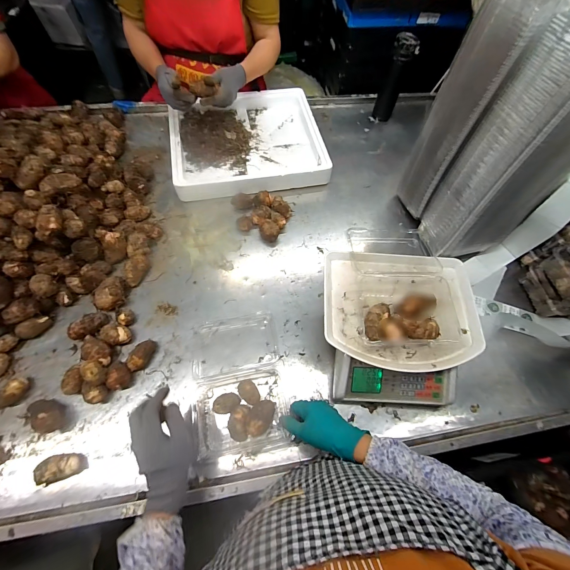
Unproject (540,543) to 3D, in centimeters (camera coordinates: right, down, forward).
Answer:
(23.9, 24.1, 25.9)

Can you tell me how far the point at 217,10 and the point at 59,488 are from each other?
3.783 feet

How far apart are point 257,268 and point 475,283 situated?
22.04 inches

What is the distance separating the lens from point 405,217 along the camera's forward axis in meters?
0.785

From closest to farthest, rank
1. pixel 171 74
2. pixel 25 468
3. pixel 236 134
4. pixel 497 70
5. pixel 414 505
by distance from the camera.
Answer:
pixel 414 505, pixel 497 70, pixel 25 468, pixel 171 74, pixel 236 134

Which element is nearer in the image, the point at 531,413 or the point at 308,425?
the point at 308,425

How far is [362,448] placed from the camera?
429mm

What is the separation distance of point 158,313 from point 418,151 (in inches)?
29.13

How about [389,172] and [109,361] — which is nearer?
[109,361]

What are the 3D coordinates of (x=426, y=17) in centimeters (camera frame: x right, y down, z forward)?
(47.1, -88.7, 88.0)

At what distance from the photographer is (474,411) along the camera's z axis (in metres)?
0.571

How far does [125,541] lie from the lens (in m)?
0.362

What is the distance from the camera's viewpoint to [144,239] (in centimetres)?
68.7

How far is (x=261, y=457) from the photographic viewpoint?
1.738 ft

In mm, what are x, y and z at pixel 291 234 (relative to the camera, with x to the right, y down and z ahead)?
(18, -140, 753)

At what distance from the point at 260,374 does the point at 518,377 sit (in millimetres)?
577

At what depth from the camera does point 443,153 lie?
60.7cm

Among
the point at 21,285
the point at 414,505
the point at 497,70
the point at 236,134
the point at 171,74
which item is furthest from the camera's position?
the point at 236,134

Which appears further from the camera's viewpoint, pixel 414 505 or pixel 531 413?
pixel 531 413

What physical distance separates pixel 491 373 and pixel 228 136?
36.78 inches

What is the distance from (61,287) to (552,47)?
979 millimetres

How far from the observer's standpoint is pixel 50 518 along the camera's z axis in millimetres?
469

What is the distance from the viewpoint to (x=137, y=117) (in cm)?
95.8
